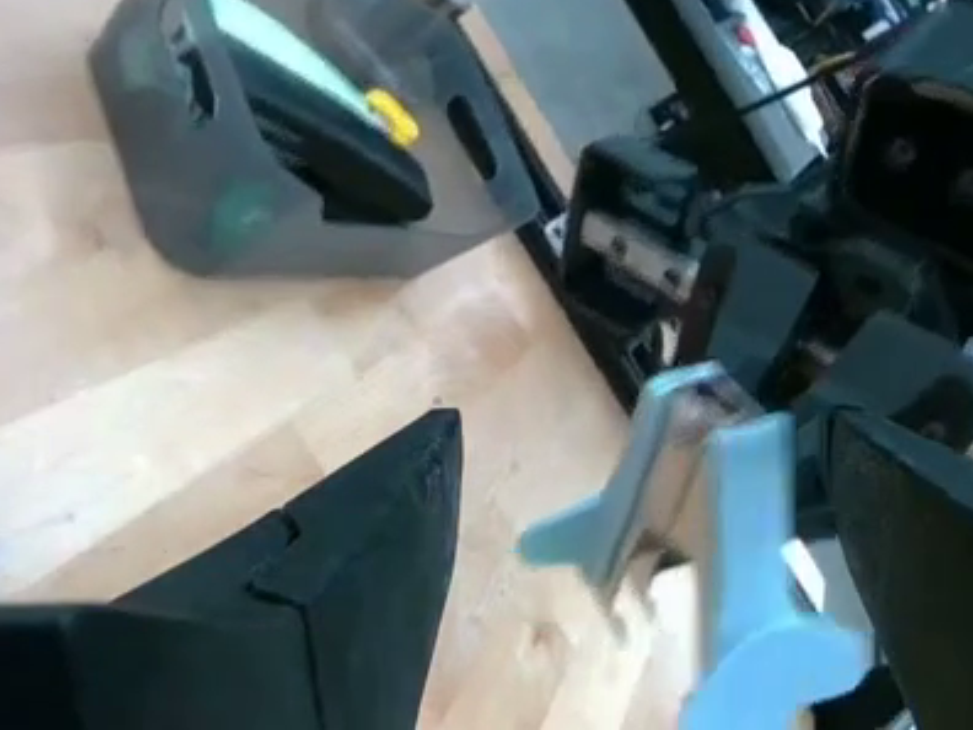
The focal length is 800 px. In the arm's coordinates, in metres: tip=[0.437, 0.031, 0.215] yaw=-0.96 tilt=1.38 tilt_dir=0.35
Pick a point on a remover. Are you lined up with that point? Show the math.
Remover: at (721, 510)
Going straight down, the gripper lands: left of the picture
Gap right in the picture ≈ 0.015 m
Gap up in the picture ≈ -0.005 m
Picture right, in the arm's axes = (cos(yaw), sin(yaw)) = (cos(-0.96), sin(-0.96)) = (0.574, -0.819)
Picture up, in the arm's axes = (-sin(yaw), cos(yaw)) = (0.819, 0.574)
Move = gap right × picture right + gap up × picture up = 0.015 × (0.574, -0.819) + (-0.005) × (0.819, 0.574) = (0.005, -0.015) m
Target = tip + move = (0.437, 0.031) + (0.005, -0.015) = (0.442, 0.016) m
Length of the move = √(0.005² + (-0.015)²) = 0.016 m
Lined up (within 0.02 m)? 0.016 < 0.02, so yes
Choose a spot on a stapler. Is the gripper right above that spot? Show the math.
Stapler: at (303, 92)
Going straight down, the gripper lands: left of the picture
Gap right in the picture ≈ -0.025 m (measured parallel to the ground, though from here the point appears right of the landing spot)
Gap up in the picture ≈ 0.264 m
Picture right, in the arm's axes = (cos(yaw), sin(yaw)) = (cos(-0.96), sin(-0.96)) = (0.574, -0.819)
Picture up, in the arm's axes = (-sin(yaw), cos(yaw)) = (0.819, 0.574)
Move = gap right × picture right + gap up × picture up = -0.025 × (0.574, -0.819) + 0.264 × (0.819, 0.574) = (0.202, 0.172) m
Target = tip + move = (0.437, 0.031) + (0.202, 0.172) = (0.639, 0.203) m
Length of the move = √(0.202² + 0.172²) = 0.265 m
Lined up (within 0.02 m)? 0.265 ≥ 0.02, so no
